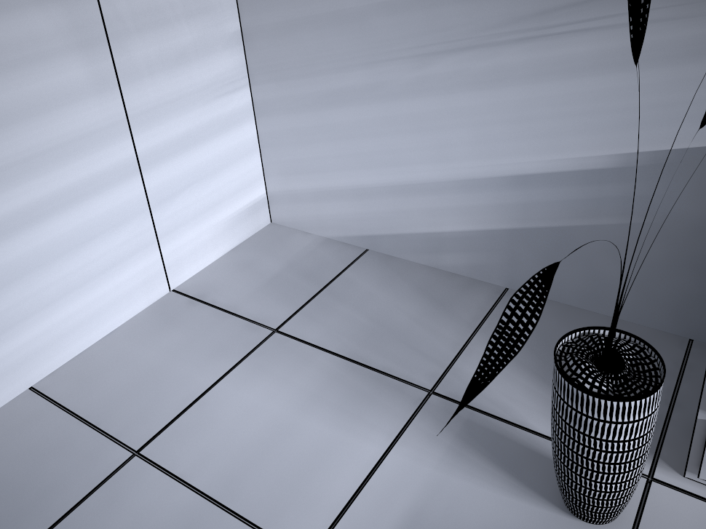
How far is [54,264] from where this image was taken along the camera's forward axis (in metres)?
2.06

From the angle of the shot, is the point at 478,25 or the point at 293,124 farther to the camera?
the point at 293,124

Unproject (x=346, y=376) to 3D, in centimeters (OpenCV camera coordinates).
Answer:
(-2, 34, 204)

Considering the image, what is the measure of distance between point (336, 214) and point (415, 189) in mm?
426

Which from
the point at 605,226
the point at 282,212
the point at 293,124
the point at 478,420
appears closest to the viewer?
the point at 478,420

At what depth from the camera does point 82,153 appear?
2.03 metres

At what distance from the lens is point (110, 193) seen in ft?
7.10

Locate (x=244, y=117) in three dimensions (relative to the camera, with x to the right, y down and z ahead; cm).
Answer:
(-45, -61, 260)

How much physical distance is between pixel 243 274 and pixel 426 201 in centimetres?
79

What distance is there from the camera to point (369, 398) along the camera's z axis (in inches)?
76.9

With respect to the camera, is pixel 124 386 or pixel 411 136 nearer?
pixel 124 386

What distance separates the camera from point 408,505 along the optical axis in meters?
1.64

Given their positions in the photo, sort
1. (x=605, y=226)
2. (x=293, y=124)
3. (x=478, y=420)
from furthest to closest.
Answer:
(x=293, y=124), (x=605, y=226), (x=478, y=420)

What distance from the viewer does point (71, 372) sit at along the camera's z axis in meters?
2.16

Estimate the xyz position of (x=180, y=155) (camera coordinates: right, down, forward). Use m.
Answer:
(-0.65, -0.41, 2.37)

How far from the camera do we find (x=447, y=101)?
6.91ft

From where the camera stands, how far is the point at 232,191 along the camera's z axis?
8.72ft

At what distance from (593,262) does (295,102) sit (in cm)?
125

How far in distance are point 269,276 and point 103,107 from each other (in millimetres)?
893

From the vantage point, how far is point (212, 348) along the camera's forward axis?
2.20 metres

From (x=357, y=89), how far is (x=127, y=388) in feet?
4.17

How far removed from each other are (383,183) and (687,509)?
4.59ft
